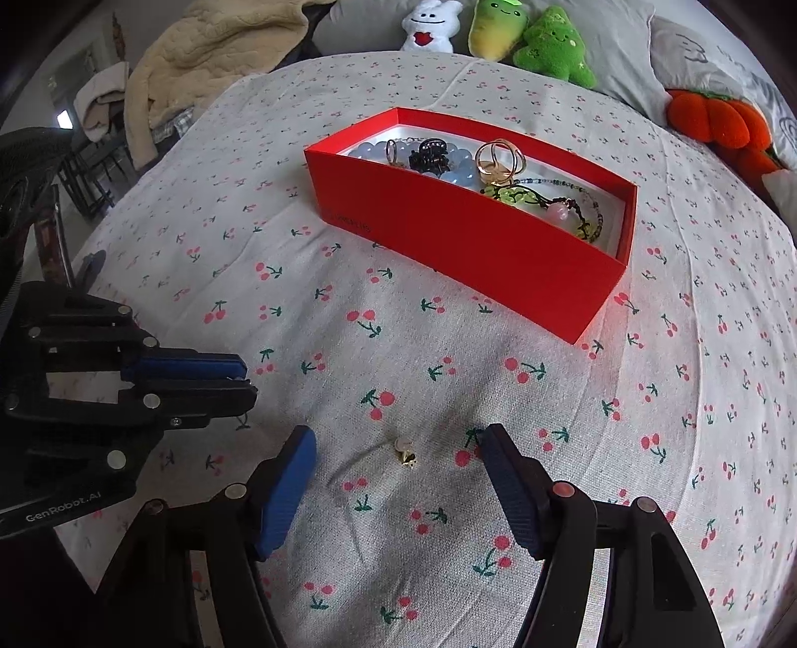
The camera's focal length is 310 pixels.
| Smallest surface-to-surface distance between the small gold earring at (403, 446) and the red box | 8 cm |
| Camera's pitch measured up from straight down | 34° |
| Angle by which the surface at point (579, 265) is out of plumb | 3° |
